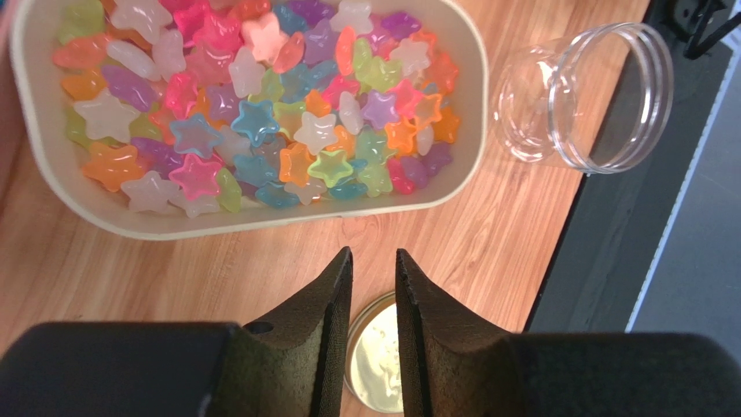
<question>What is the remaining forward travel for the fingers to reach the gummy tray at (60, 157)?</question>
<answer>2.3 centimetres</answer>
<question>How far is the gold lid at (371, 364) from my fingertips?</question>
<answer>11.4 centimetres</answer>
